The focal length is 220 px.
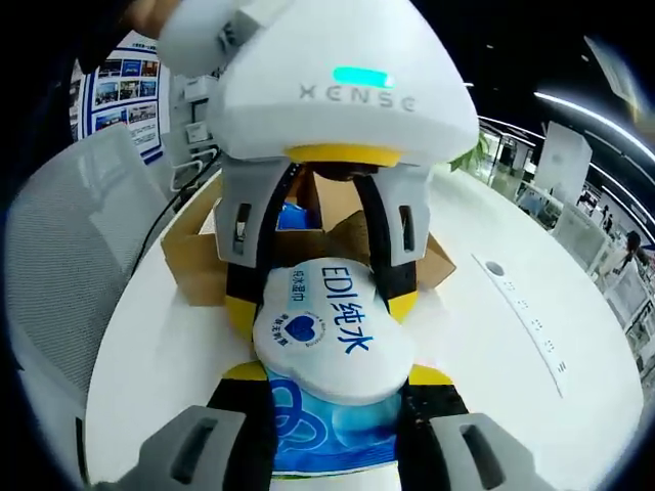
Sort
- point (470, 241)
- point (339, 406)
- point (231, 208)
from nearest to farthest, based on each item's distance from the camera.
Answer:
1. point (339, 406)
2. point (231, 208)
3. point (470, 241)

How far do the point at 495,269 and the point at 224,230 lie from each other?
0.40 m

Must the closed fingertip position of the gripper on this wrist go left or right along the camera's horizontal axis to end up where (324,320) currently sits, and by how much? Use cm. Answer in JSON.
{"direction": "left", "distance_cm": 1.7}

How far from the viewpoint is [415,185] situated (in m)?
0.10

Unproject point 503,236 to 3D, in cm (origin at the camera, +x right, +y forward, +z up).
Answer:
(40.7, 41.8, 6.3)

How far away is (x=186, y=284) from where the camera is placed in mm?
179

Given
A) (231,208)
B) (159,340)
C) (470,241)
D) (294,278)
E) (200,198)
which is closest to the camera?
(231,208)

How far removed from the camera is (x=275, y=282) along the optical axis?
120mm

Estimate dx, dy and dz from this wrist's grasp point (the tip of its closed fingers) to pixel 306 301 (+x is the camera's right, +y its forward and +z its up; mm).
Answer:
(-27, -19, 35)

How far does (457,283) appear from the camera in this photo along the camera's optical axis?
0.892ft

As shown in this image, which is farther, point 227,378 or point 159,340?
point 159,340

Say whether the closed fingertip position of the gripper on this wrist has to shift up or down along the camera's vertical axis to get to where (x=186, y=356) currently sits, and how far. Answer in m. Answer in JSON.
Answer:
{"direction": "down", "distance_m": 0.035}

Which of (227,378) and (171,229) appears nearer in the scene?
(227,378)

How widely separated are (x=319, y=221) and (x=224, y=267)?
98 mm

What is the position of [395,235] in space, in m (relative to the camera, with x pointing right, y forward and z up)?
(0.029, 0.107, 0.014)

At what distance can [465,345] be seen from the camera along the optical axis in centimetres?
19.5

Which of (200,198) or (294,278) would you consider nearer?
(294,278)

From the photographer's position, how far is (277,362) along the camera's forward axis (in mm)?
81

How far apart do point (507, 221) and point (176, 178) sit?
2.33 metres

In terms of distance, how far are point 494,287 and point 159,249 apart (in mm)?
548

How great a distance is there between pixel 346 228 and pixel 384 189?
0.234ft

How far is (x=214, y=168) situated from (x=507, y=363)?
7.786ft

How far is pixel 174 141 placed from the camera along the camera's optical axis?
1.49m

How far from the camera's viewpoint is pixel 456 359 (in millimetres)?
181

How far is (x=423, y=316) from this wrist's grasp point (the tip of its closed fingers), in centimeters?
12.9

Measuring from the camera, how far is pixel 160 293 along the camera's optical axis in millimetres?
205

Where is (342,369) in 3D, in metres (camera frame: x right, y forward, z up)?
(0.002, 0.077, -0.042)
